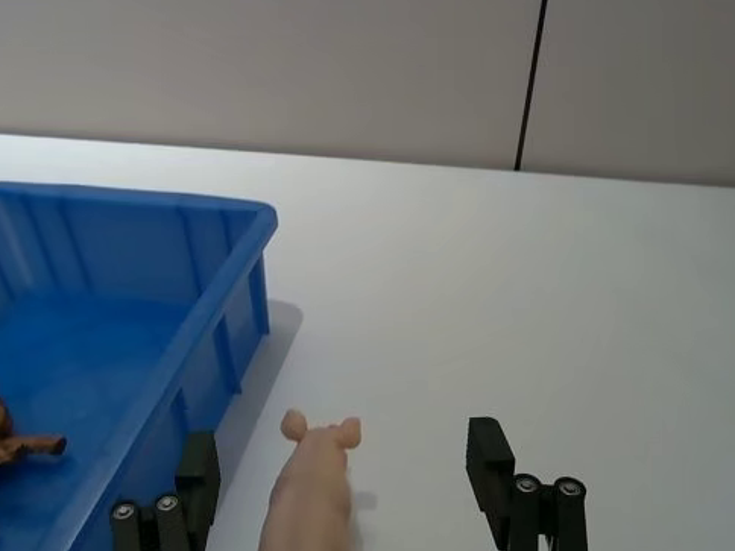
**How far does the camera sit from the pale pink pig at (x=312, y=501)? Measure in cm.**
about 20 cm

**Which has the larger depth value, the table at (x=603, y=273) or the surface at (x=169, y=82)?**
the surface at (x=169, y=82)

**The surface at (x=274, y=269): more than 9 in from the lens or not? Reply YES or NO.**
YES

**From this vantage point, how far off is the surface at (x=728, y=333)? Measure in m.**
about 0.35 m

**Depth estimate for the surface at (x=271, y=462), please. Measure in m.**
about 0.27 m

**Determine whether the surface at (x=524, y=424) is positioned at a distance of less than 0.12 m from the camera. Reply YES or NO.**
NO

